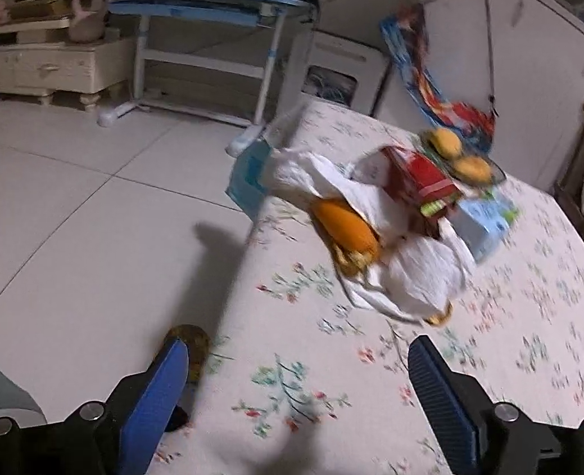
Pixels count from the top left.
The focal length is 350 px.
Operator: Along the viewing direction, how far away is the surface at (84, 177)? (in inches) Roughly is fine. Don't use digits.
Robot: thirty-six inches
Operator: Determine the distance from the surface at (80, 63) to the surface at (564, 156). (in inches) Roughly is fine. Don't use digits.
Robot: eighty-two inches
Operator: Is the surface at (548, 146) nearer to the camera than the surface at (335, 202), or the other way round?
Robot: the surface at (335, 202)
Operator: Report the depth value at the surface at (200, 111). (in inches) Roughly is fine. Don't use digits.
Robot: fifty-five inches
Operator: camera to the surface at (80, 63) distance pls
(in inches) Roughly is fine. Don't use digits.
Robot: forty-four inches
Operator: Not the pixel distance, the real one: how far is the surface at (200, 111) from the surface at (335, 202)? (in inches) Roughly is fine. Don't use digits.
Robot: fifty-two inches
